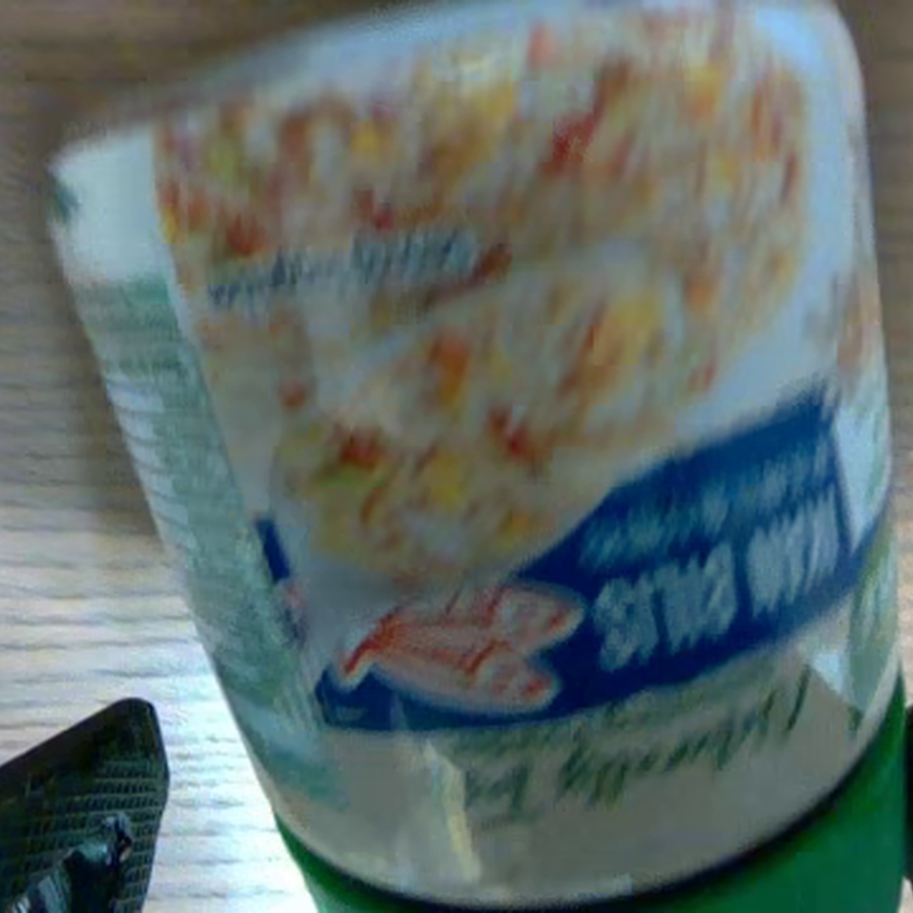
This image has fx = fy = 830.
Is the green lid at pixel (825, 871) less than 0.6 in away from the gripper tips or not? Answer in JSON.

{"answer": false}

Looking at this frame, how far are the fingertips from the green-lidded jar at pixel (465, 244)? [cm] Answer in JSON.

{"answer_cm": 5.9}

